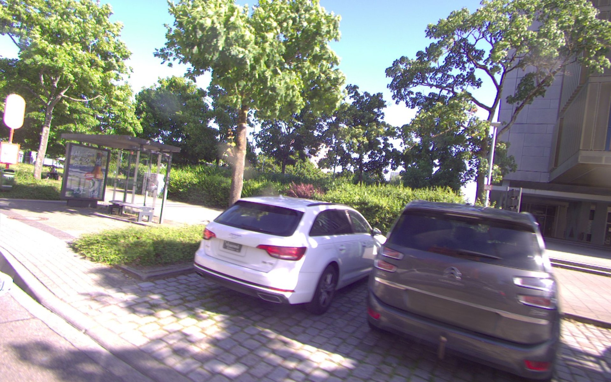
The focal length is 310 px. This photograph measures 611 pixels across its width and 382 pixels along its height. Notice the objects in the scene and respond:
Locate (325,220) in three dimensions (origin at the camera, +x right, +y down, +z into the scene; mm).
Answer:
(265, 283, 4439)

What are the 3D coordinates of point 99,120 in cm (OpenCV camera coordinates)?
(-1642, -600, 2483)

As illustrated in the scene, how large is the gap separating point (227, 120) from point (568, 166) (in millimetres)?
23171

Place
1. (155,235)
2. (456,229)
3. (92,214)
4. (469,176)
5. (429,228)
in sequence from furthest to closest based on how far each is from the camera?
(469,176)
(92,214)
(155,235)
(456,229)
(429,228)

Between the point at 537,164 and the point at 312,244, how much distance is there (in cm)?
2766

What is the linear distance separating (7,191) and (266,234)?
42.3ft

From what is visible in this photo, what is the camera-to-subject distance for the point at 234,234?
380 centimetres

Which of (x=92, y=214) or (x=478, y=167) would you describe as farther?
(x=478, y=167)

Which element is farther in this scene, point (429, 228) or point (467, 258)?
point (429, 228)

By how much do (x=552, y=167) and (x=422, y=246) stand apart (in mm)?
25365

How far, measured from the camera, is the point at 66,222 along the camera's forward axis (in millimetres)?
7825

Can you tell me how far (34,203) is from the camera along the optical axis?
10.8 metres

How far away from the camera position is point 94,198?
1140cm

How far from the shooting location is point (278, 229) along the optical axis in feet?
12.3

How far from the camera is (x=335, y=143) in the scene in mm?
18380

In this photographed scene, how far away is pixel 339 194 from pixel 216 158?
51.3 ft

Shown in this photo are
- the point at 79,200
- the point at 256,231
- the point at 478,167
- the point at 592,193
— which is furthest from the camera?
the point at 592,193

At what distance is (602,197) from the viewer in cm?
2175

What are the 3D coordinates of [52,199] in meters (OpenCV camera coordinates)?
(-10.02, 0.00, 12.35)

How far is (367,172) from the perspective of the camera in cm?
2180

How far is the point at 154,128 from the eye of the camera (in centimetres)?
2796

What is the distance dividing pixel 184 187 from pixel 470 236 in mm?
18958
